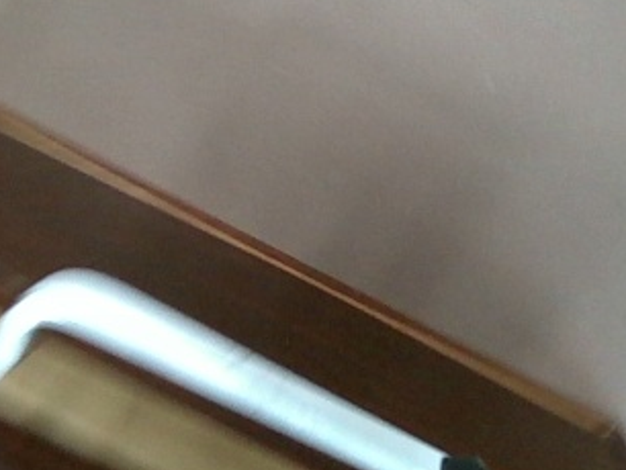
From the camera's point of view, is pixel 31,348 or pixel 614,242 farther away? pixel 614,242
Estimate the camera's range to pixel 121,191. 13.0 inches
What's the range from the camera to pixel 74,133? 13.5 inches
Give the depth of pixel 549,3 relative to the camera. 12.2 inches
